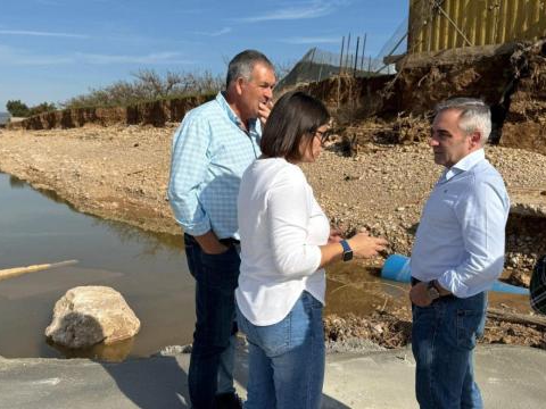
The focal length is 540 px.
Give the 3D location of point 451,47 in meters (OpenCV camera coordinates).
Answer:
(4.18, -3.71, 12.87)

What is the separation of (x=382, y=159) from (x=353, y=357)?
813 centimetres

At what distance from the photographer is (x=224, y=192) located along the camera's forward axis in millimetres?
2481

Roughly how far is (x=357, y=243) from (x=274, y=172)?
49 centimetres

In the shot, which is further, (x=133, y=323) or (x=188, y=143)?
(x=133, y=323)

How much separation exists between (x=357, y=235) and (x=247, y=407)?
33.0 inches

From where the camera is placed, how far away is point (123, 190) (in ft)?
44.4

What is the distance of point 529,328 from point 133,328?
3.73 metres

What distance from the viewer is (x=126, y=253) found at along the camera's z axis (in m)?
8.67

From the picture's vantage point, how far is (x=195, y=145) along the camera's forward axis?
2427mm

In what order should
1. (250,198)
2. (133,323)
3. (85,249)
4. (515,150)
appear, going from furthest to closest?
(515,150)
(85,249)
(133,323)
(250,198)

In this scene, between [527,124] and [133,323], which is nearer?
[133,323]

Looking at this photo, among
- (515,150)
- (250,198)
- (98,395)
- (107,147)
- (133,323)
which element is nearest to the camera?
(250,198)

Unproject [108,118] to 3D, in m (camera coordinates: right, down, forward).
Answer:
(-9.31, -4.86, 30.08)

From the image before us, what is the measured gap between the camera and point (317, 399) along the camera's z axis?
2063 mm

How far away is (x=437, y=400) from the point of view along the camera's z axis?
2332 mm

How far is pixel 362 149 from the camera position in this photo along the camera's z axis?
12240mm

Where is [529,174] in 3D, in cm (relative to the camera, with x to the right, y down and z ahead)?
(430, -51, 926)

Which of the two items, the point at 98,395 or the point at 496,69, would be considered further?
the point at 496,69

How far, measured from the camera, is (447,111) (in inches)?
90.0

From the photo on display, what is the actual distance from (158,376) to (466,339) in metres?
1.86

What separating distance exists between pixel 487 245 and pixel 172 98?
24626mm

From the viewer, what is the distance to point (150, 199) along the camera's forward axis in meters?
12.3
